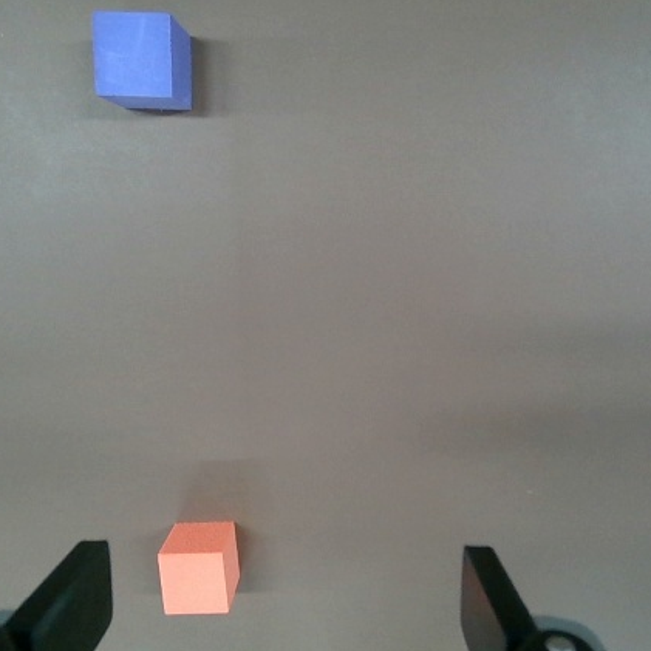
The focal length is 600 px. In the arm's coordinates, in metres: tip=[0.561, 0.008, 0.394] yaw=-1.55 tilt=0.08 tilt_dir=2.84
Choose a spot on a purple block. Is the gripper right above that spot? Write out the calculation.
Purple block: at (139, 57)
Where the gripper would land: (326, 323)
Error right in the picture ≈ -0.137 m
Error up in the picture ≈ 0.217 m
Picture right, in the arm's axes = (cos(yaw), sin(yaw)) = (cos(-1.55), sin(-1.55)) = (0.021, -1.000)
Picture up, in the arm's axes = (-sin(yaw), cos(yaw)) = (1.000, 0.021)
Move = error right * picture right + error up * picture up = -0.137 * (0.021, -1.000) + 0.217 * (1.000, 0.021) = (0.214, 0.142) m
Target = tip + move = (0.561, 0.008) + (0.214, 0.142) = (0.775, 0.150) m
Distance to move = sqrt(0.214^2 + 0.142^2) = 0.257 m
Lined up (within 0.02 m)? 0.257 >= 0.02, so no
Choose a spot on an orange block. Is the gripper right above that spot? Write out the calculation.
Orange block: at (200, 566)
Where the gripper would land: (326, 323)
Error right in the picture ≈ -0.118 m
Error up in the picture ≈ -0.216 m
Picture right, in the arm's axes = (cos(yaw), sin(yaw)) = (cos(-1.55), sin(-1.55)) = (0.021, -1.000)
Picture up, in the arm's axes = (-sin(yaw), cos(yaw)) = (1.000, 0.021)
Move = error right * picture right + error up * picture up = -0.118 * (0.021, -1.000) + (-0.216) * (1.000, 0.021) = (-0.218, 0.113) m
Target = tip + move = (0.561, 0.008) + (-0.218, 0.113) = (0.343, 0.121) m
Distance to move = sqrt((-0.218)^2 + 0.113^2) = 0.246 m
Lined up (within 0.02 m)? 0.246 >= 0.02, so no
